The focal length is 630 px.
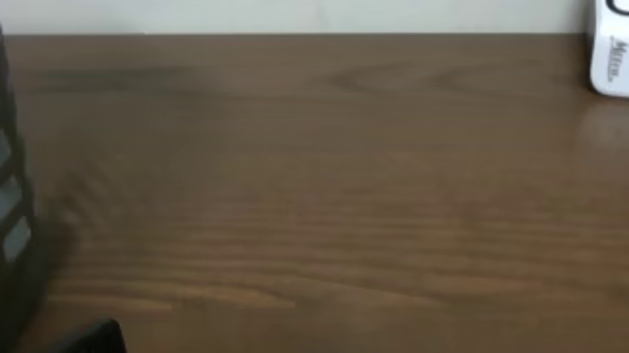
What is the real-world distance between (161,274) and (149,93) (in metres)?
0.221

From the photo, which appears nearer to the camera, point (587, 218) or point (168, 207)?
point (587, 218)

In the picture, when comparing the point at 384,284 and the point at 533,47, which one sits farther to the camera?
the point at 533,47

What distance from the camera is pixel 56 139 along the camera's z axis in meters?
0.490

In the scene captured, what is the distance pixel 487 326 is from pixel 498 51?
1.084ft

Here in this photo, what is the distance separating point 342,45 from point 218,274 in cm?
30.3

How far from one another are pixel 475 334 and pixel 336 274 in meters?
0.083

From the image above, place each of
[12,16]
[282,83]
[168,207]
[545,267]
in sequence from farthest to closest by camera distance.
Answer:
1. [12,16]
2. [282,83]
3. [168,207]
4. [545,267]

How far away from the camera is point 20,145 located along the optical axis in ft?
1.002

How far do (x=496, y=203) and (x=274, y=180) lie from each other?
0.146 metres

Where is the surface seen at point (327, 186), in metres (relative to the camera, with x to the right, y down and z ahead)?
(0.010, 0.006, 0.416)

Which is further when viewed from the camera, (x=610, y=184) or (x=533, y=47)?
(x=533, y=47)

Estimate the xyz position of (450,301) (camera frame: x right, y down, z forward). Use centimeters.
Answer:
(7.1, 6.5, 32.4)

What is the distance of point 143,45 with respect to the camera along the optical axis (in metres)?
0.625

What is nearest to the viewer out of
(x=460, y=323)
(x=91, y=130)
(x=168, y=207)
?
(x=460, y=323)

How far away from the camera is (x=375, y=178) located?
0.417 m

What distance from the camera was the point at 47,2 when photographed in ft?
2.111

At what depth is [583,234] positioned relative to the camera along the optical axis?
353 mm

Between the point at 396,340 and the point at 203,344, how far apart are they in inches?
3.65

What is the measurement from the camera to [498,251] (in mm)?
349

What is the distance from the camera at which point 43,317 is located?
347mm

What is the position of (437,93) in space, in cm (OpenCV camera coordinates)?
(10.1, -6.8, 50.5)

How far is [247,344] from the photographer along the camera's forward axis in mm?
317
